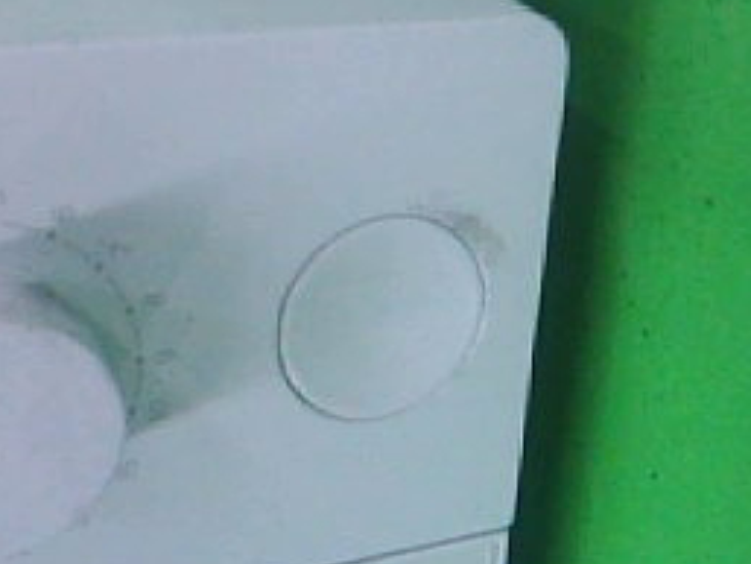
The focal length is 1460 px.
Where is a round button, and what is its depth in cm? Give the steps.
Location: (384, 314)
Edges: (302, 395), (457, 240)
Apparent span = sqrt((457 - 302)**2 + (395 - 240)**2) = 219 px
True span ~ 3.4 cm
Depth = focal length * true span / apparent span = 1460 * 3.4 / 219 = 22.7 cm
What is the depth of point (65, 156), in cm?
19.3
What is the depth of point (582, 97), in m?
0.248
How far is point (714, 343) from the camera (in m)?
0.224
